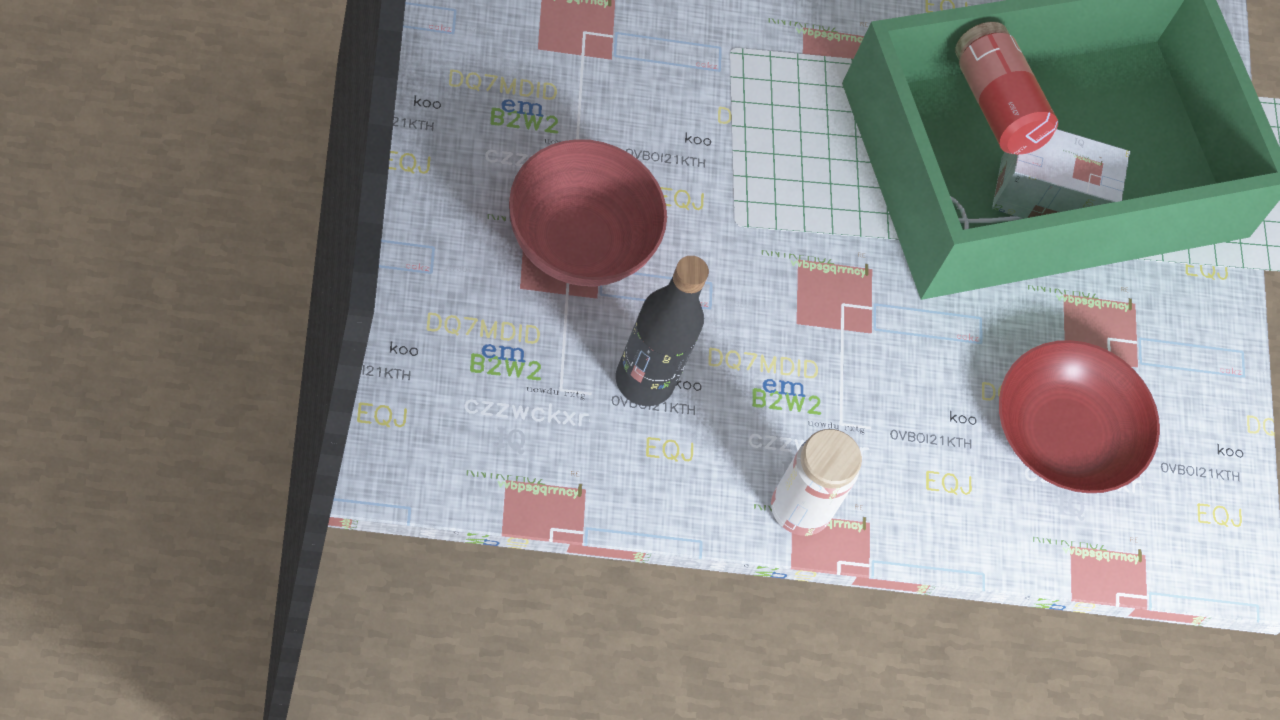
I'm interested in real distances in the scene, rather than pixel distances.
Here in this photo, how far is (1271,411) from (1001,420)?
31.1cm

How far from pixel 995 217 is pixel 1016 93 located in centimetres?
15.4

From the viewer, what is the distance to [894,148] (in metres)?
2.749

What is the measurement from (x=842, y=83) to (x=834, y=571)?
1.807ft

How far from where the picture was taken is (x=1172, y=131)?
9.515 ft

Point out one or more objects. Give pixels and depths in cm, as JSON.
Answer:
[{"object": "bottle", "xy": [663, 336], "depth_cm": 252.0}, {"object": "box", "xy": [1060, 177], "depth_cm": 274.8}]

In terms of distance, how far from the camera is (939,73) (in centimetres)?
286.6

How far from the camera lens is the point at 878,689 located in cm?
344.9

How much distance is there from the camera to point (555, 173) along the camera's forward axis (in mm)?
2711

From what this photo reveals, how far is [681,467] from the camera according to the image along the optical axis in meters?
2.625

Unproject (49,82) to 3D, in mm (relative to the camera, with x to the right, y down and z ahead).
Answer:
(-785, -369, 3608)

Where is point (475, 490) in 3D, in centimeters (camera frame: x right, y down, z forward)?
(-15.6, 12.4, 257.5)

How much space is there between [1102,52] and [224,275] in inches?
48.14

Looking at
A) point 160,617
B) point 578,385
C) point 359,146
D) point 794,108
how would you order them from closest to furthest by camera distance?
point 359,146 < point 578,385 < point 794,108 < point 160,617

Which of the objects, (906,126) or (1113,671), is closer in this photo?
(906,126)

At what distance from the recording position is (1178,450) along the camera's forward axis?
273.6cm

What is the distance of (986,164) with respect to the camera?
2.838 metres

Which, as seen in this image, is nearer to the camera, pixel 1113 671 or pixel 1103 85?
pixel 1103 85
